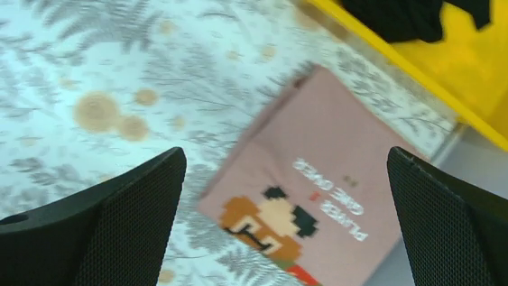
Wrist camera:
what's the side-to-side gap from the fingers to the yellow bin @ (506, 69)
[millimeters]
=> right 292 mm
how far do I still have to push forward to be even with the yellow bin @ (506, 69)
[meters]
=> 0.264 m
